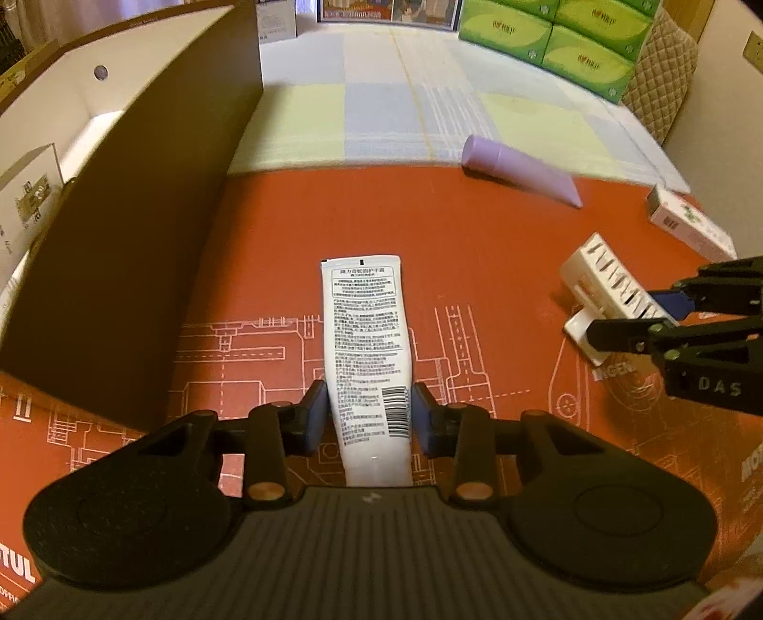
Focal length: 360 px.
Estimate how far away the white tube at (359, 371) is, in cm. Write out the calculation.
Physical size ≈ 3.9 cm
Edge pixels: (325, 373), (411, 370)
Size in pixels = sqrt((411 - 325)^2 + (373 - 370)^2) = 86 px
Distance from the camera = focal length * physical size / size in pixels = 360 * 3.9 / 86 = 16.3 cm
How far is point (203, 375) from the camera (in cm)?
17.9
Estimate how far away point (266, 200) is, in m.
0.243
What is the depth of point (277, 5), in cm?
34.0
